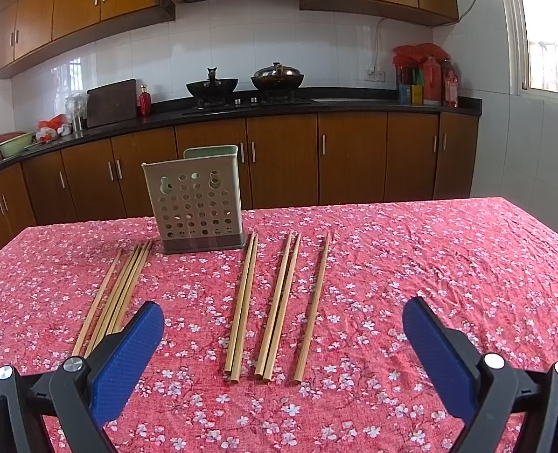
nearest to cam (the spot at pixel (294, 44)|the spot at pixel (266, 142)):
The spot at pixel (266, 142)
distance camera to the spot at pixel (135, 254):
0.42 metres
3D dist the spot at pixel (149, 414) to the spot at pixel (135, 254):
0.28 metres
the spot at pixel (369, 157) z distance from camera:
1.57 metres
